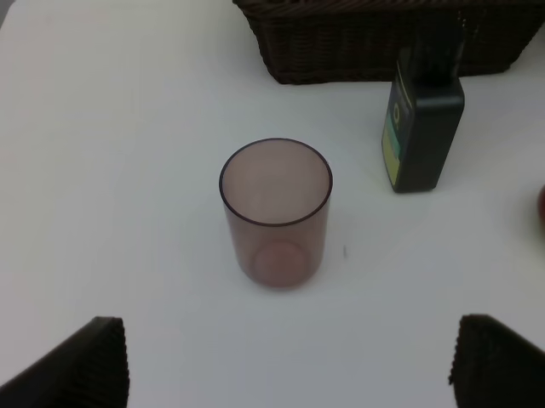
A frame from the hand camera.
Relative to the gripper's fingertips, the closer of the dark basket at (315, 42) and the mauve cup is the mauve cup.
Which way the mauve cup moves to reach the dark bottle, left or right in the image: right.
Vertical direction in the photo, the mauve cup to the dark bottle: up.
